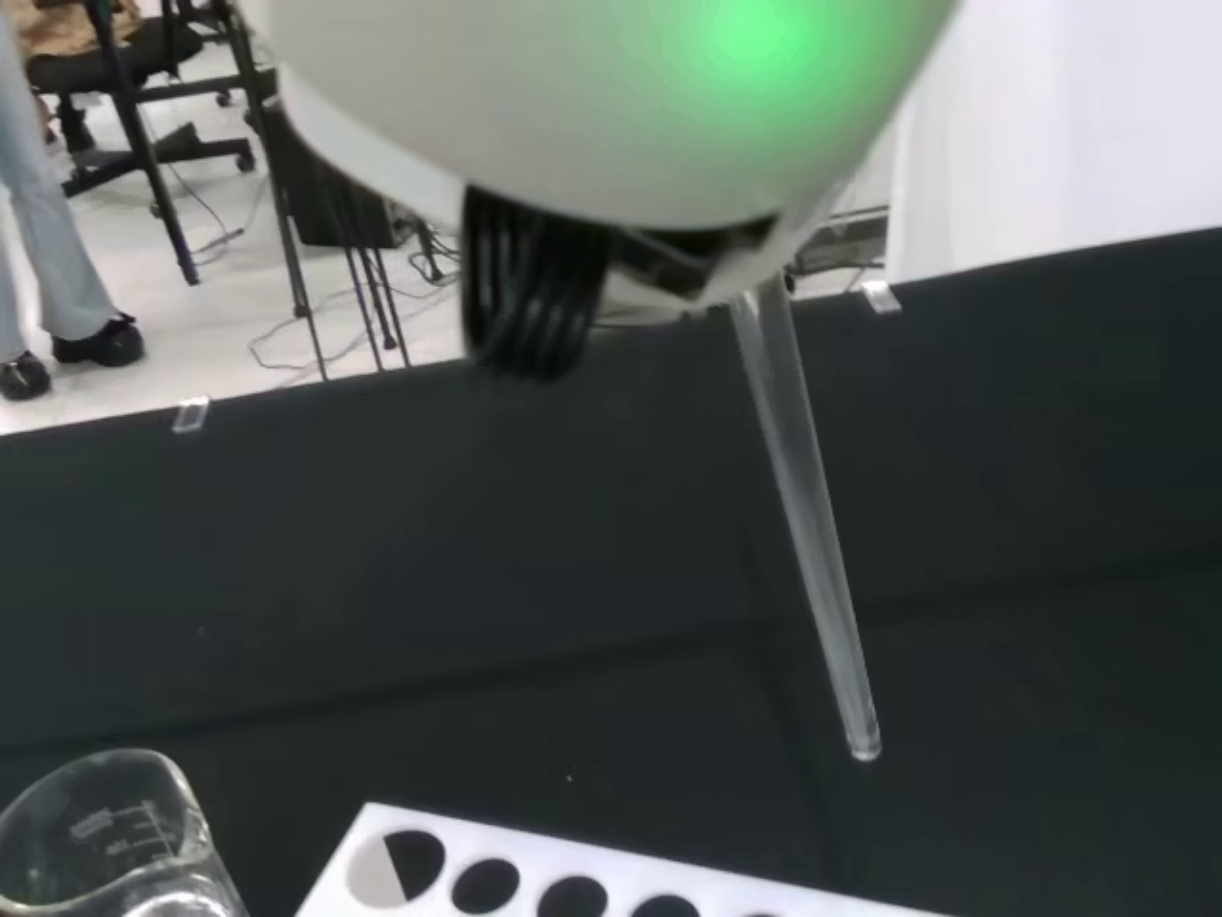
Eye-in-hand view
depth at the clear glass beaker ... 43.0 cm.
